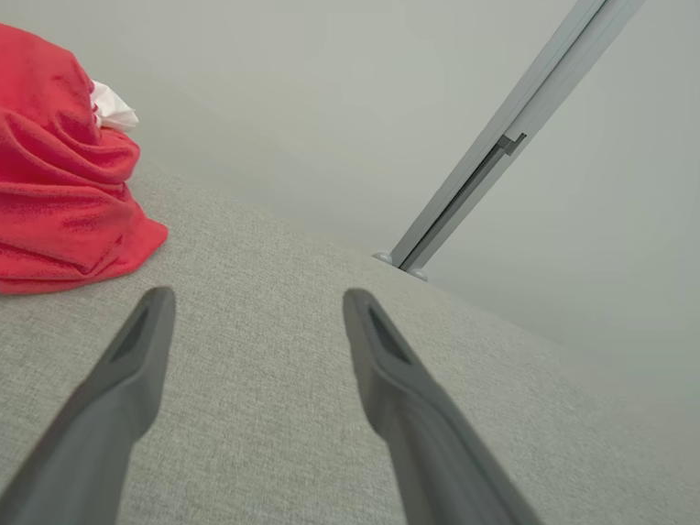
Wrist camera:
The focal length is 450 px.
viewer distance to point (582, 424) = 40 centimetres
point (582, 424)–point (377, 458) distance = 23 centimetres
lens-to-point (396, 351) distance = 9 centimetres
